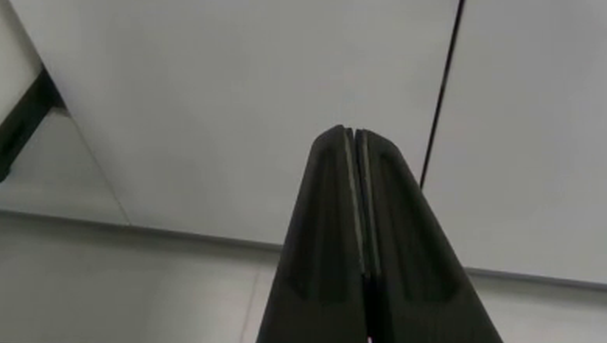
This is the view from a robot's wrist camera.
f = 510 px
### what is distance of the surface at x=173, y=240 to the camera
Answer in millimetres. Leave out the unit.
838

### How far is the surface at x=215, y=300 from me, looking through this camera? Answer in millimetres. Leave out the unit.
773

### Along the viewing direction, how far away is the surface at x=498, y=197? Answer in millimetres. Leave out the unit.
563

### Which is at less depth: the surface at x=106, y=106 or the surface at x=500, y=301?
surface at x=106, y=106

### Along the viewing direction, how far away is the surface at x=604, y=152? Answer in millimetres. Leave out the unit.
481

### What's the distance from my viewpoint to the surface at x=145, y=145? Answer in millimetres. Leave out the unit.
580

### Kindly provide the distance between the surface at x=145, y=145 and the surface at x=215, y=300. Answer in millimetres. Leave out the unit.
298

